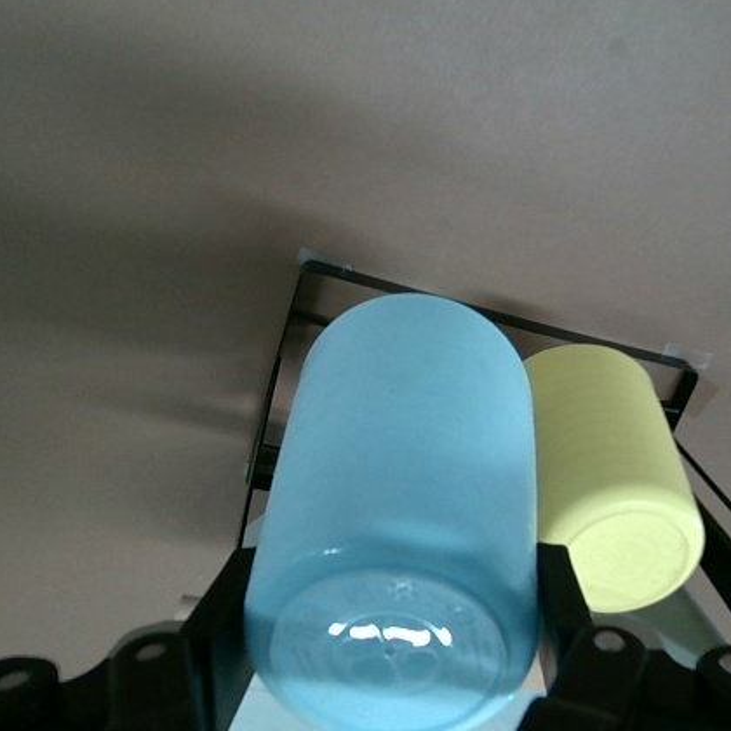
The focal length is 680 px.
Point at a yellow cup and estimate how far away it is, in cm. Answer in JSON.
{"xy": [613, 479], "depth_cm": 21.5}
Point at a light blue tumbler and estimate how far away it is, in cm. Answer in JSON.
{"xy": [397, 489], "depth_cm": 12.3}
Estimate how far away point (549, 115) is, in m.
0.328
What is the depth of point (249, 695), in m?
0.175
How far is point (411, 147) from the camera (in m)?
0.324
